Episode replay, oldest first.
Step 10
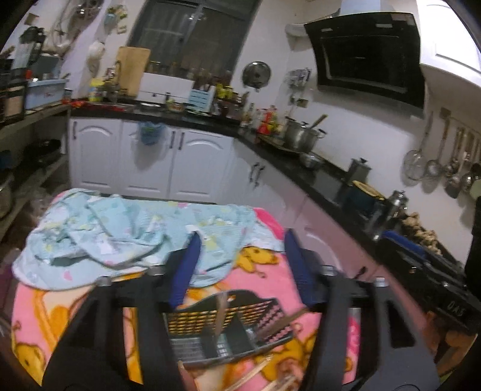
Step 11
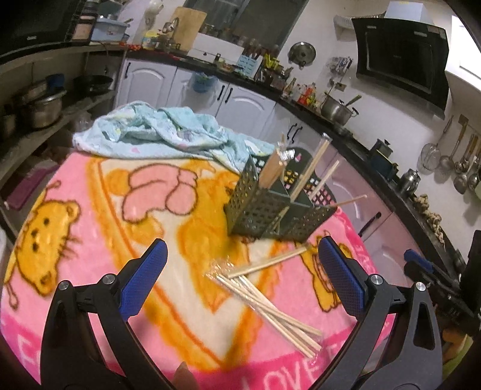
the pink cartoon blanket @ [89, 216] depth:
0.210 m
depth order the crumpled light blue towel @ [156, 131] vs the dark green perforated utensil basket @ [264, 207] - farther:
The crumpled light blue towel
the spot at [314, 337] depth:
0.205 m
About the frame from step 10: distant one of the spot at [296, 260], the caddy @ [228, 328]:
The caddy @ [228, 328]
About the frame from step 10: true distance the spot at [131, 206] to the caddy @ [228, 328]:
0.373 m
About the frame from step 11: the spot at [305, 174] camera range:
0.321 m
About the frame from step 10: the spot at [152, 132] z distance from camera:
1.047 m
